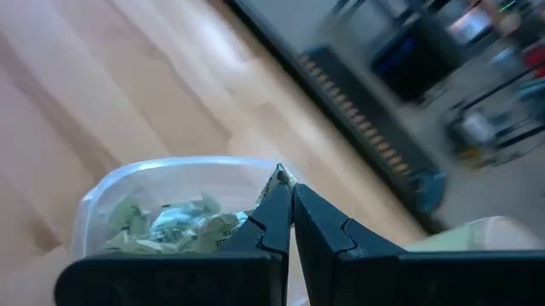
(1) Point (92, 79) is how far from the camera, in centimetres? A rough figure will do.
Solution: 21 cm
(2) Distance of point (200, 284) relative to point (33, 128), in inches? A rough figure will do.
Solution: 8 in
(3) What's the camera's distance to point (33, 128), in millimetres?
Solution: 178 mm
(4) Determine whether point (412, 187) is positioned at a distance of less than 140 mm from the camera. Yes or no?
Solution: no
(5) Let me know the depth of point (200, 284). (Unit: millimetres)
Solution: 35 mm
